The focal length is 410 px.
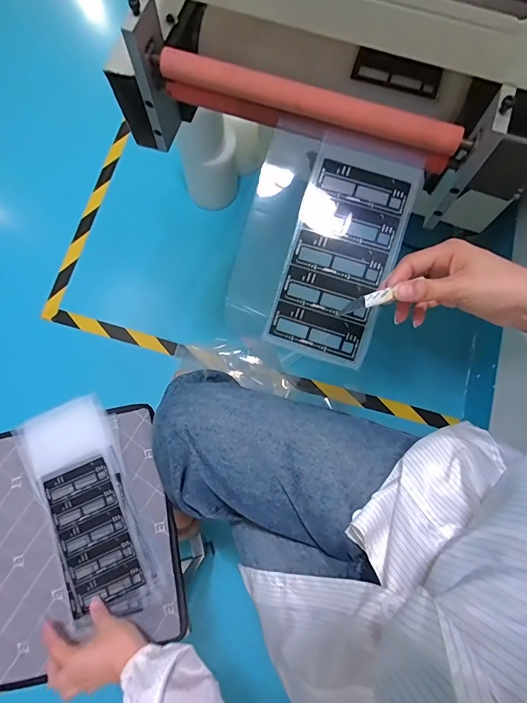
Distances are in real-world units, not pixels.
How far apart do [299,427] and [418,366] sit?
0.715 meters

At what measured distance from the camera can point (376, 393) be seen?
1088 millimetres

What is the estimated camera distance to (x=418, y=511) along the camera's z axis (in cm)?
40.7

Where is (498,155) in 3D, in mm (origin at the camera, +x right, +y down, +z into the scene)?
(248, -206, 432)

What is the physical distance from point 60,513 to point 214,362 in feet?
1.822

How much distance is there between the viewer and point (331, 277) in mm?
397

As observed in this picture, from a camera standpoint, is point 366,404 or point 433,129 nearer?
point 433,129

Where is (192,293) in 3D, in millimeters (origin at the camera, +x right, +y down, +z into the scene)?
(-196, -158, 1130)

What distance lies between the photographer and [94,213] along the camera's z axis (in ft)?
3.842

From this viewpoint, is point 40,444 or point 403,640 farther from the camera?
point 40,444

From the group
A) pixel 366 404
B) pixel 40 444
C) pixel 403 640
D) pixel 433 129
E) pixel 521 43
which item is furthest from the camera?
pixel 366 404

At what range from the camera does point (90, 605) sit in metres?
0.533

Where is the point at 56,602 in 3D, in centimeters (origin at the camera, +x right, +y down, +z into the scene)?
(-27.9, 33.9, 55.6)

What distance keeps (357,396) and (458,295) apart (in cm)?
75.7

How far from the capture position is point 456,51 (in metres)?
0.334

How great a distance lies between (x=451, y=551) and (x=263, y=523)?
8.80 inches

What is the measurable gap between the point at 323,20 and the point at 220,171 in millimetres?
735

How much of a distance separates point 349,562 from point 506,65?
0.507 m

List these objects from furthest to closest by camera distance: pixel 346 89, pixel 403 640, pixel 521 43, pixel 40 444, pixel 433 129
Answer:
1. pixel 40 444
2. pixel 346 89
3. pixel 433 129
4. pixel 521 43
5. pixel 403 640

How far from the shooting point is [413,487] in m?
0.425

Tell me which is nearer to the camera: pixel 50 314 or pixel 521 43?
pixel 521 43

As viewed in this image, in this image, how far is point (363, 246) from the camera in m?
0.394

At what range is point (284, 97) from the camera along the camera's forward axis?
389 mm
